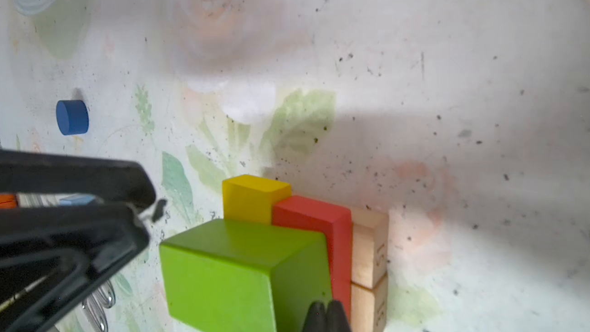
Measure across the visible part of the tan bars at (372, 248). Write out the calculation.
Real span ≈ 1.5 cm
Edges: (352, 248), (387, 248)
Span in the image = 387 − 352 = 35 px
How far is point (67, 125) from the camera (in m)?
0.276
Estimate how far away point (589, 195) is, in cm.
9.2
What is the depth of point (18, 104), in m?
0.401
